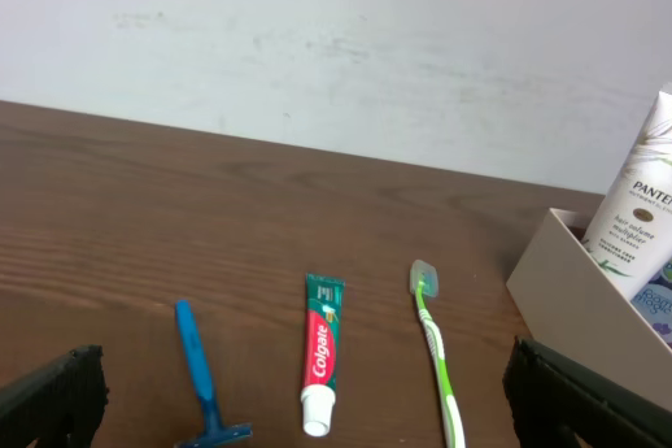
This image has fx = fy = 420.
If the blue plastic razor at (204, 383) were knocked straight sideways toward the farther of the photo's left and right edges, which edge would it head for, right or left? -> right
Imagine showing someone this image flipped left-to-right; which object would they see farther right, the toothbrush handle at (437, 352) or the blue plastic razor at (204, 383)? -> the blue plastic razor
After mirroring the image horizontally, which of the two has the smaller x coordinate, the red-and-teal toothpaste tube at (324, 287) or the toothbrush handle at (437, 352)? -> the toothbrush handle
